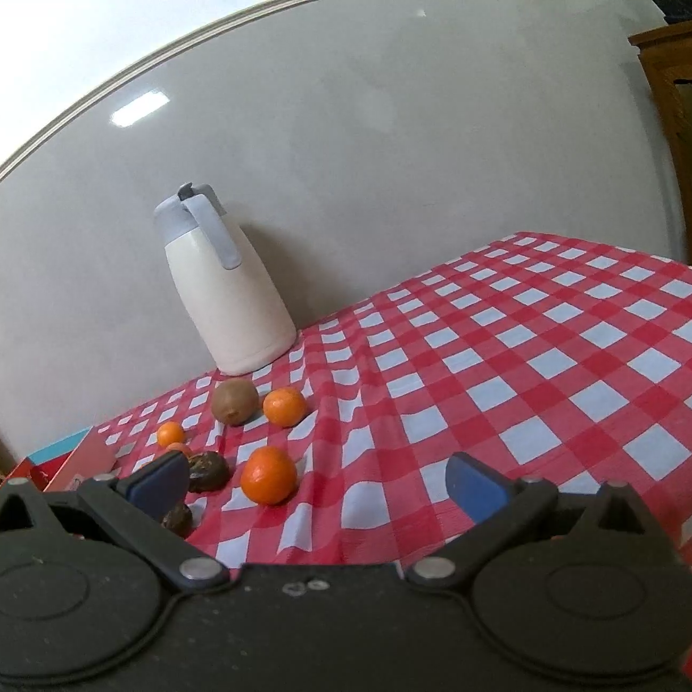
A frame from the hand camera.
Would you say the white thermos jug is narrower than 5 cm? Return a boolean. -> False
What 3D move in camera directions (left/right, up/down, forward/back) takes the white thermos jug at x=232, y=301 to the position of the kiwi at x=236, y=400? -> Right 3 cm, down 11 cm, back 10 cm
